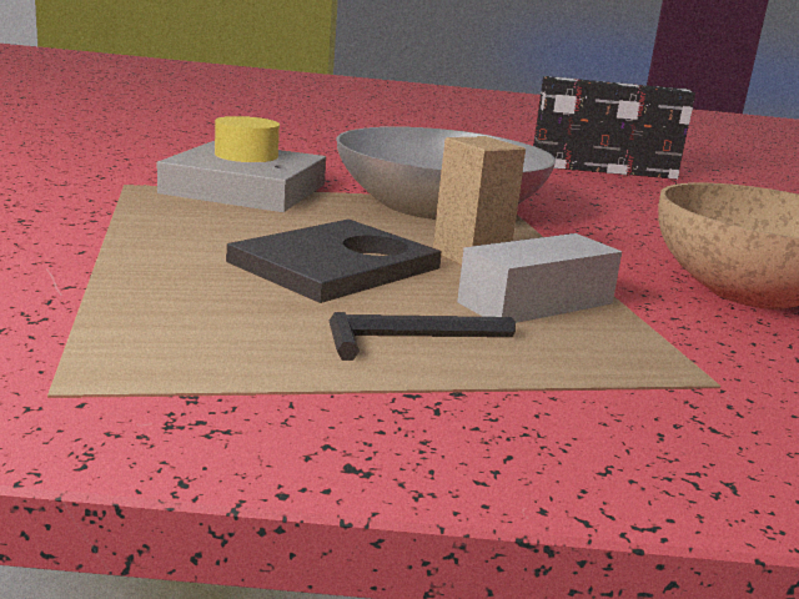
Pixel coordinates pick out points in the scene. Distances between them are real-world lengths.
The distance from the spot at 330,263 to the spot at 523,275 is 4 inches.
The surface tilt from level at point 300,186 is 90 deg.
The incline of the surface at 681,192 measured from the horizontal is 86 deg.
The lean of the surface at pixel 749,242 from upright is 5 deg.
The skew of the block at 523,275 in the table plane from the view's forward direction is 53 deg.
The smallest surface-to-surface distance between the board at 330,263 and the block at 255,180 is 2 inches.
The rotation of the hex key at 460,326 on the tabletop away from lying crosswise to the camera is 10 deg.
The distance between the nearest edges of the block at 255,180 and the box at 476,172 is 4 inches.
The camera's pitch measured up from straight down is 69 deg.
